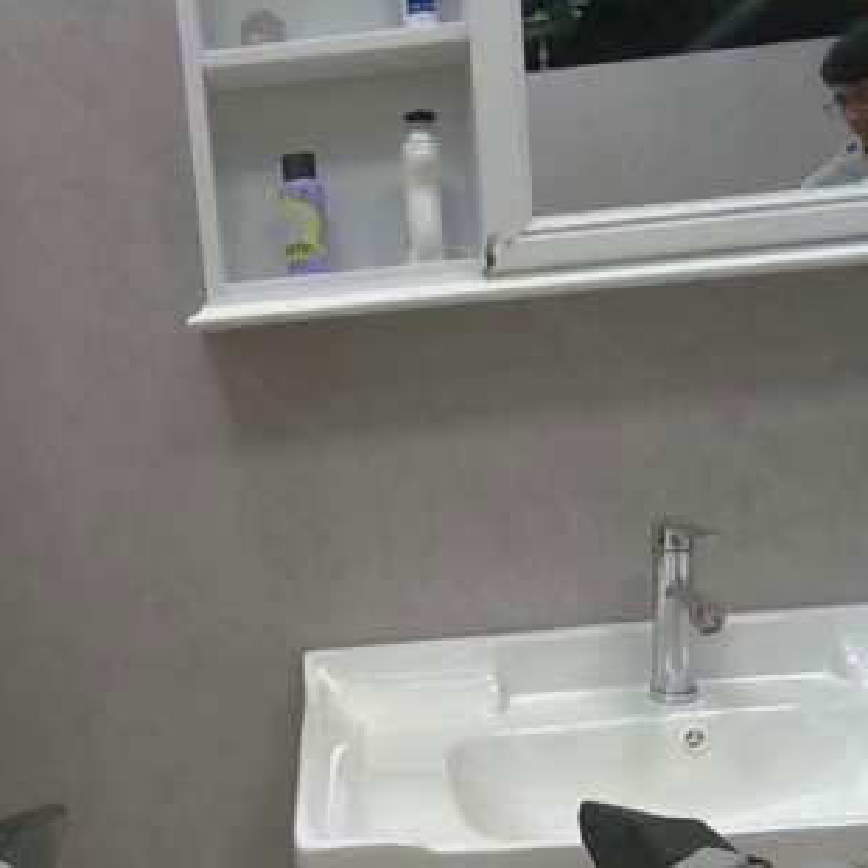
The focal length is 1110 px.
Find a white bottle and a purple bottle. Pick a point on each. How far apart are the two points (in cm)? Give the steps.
White bottle: pixel (421, 158), depth ≈ 14.0 cm
Purple bottle: pixel (303, 194), depth ≈ 14.1 cm
Gap across the image ≈ 1.5 cm
Depth gap = 14.1 - 14.0 = 0.1 cm
Distance = sqrt(gap across the image^2 + depth gap^2) = sqrt(1.5^2 + 0.1^2) = 1.5 cm
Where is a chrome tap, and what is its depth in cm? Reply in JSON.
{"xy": [684, 611], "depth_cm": 14.2}
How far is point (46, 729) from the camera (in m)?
0.15
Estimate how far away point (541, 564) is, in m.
0.15
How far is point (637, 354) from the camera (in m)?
0.14
